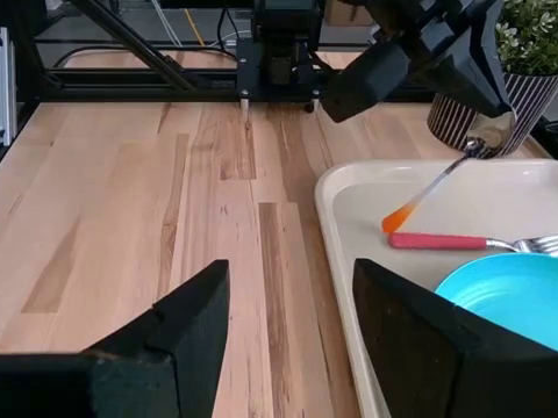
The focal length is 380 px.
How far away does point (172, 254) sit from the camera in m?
0.363

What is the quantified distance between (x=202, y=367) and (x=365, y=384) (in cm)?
23.3

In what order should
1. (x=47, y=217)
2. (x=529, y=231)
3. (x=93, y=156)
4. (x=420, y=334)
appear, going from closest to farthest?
1. (x=420, y=334)
2. (x=47, y=217)
3. (x=529, y=231)
4. (x=93, y=156)

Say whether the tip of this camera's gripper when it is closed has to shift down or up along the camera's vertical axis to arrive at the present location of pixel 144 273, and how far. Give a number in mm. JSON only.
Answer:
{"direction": "down", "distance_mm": 42}

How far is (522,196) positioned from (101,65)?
0.642 meters

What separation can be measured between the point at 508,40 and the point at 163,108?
43.4 cm

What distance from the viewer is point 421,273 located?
14.50 inches

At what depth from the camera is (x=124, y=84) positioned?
55.7 cm

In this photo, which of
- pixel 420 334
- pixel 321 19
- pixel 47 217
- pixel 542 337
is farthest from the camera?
pixel 321 19

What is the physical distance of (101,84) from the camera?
553 mm

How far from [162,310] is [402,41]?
260mm

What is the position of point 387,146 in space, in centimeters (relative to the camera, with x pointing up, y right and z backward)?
(8.4, 14.5, -51.5)

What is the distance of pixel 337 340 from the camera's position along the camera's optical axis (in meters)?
0.315

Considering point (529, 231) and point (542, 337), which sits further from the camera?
point (529, 231)

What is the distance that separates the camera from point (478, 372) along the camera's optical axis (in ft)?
0.183

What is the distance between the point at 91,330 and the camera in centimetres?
30.3

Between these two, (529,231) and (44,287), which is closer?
(44,287)

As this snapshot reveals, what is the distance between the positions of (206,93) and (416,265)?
1.238 feet

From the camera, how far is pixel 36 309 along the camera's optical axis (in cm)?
31.1

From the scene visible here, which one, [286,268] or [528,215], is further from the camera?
[528,215]

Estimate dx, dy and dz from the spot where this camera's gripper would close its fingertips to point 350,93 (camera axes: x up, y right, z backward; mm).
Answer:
(99, 44, -155)

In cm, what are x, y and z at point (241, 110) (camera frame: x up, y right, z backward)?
(14.4, -5.6, -55.1)

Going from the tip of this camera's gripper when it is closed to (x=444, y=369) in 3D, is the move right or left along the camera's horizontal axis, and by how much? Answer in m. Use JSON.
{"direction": "right", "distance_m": 0.022}

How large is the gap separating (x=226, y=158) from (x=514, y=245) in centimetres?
33.5

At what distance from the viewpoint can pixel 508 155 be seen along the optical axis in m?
0.516

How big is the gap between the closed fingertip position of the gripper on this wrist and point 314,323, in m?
0.230

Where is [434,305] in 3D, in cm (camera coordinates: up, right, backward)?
(-1.9, 3.1, -7.6)
